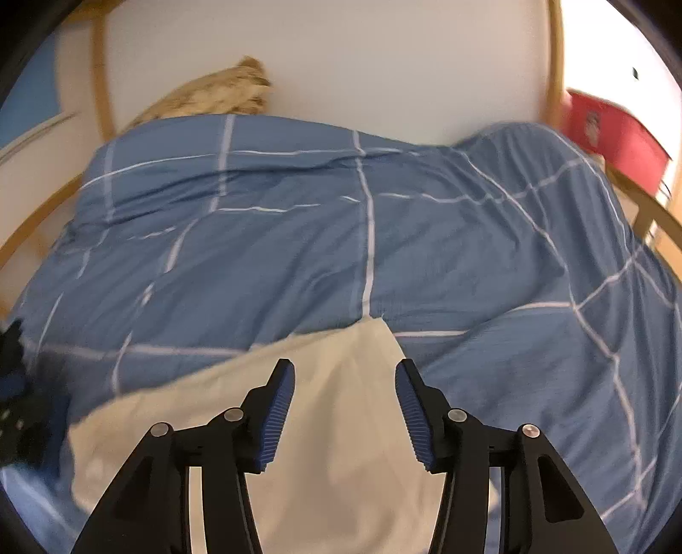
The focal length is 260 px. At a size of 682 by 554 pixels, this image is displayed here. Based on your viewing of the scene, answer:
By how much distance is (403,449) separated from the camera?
0.185 m

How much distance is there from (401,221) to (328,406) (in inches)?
11.73

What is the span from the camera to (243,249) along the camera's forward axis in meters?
0.355

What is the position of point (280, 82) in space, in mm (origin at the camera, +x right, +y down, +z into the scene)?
(-214, -710, 656)

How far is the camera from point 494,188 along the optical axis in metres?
0.485

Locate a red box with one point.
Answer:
[614, 137]

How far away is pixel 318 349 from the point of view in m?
0.245

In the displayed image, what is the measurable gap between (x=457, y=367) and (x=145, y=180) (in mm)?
707

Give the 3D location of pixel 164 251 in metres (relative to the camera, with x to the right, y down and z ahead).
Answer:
(-0.301, -0.071, 0.361)

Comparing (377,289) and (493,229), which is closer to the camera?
(377,289)

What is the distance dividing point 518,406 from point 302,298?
0.261 m

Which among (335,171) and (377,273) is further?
(335,171)

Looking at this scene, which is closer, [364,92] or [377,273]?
[377,273]

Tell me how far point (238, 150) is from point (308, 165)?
17.4 cm

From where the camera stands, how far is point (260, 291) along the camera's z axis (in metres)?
0.310

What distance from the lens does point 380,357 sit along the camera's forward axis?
24.2 centimetres

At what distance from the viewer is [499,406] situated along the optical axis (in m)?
0.204

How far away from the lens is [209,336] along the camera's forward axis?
0.272 meters

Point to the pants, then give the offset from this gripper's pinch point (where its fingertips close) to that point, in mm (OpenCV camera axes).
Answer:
(333, 426), offset (-10, 73, 68)
